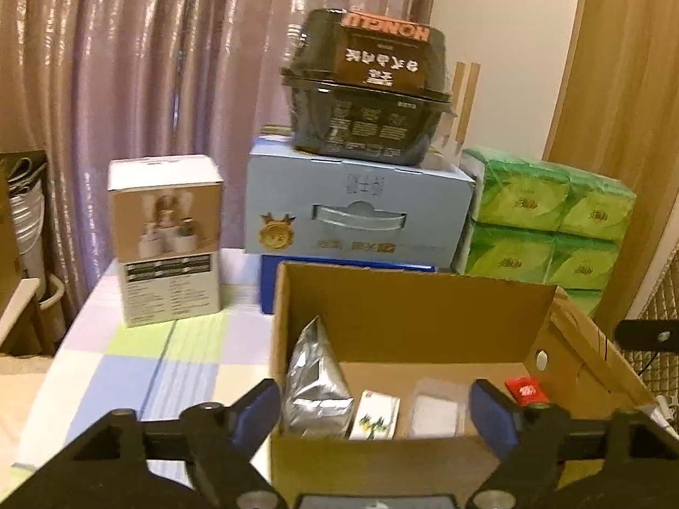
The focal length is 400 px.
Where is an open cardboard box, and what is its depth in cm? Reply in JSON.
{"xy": [413, 295], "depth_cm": 42.2}
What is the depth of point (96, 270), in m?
1.310
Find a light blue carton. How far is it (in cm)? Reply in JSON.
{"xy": [359, 211], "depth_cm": 45.7}
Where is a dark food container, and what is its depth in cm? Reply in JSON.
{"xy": [370, 89], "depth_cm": 38.4}
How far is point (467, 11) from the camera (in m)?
0.892
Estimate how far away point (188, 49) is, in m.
1.011
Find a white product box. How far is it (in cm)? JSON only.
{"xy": [167, 238], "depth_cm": 40.1}
